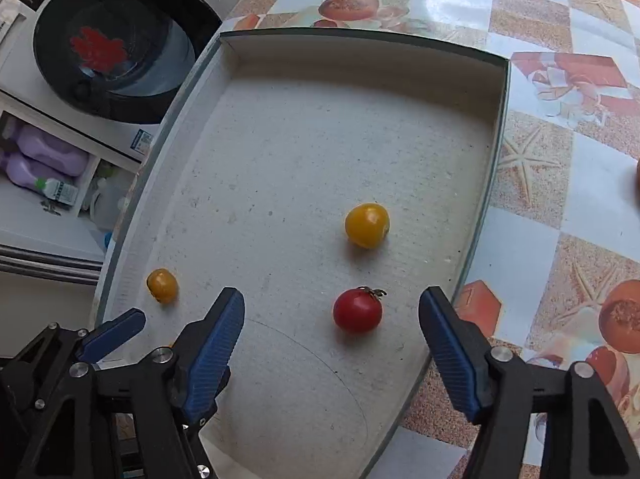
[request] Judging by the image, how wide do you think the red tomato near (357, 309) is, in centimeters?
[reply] 2.3cm.
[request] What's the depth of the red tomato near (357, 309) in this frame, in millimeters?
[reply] 135mm.
